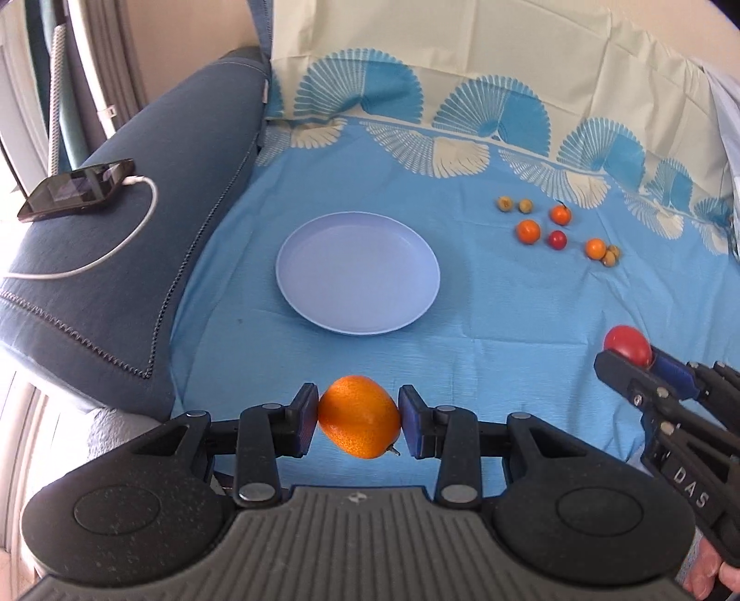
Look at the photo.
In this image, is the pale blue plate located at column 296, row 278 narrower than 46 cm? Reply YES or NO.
YES
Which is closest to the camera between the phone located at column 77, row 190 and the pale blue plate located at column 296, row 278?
the phone
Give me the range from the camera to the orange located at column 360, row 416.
roughly 13 cm
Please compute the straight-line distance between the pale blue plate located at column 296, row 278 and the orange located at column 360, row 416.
roughly 29 cm
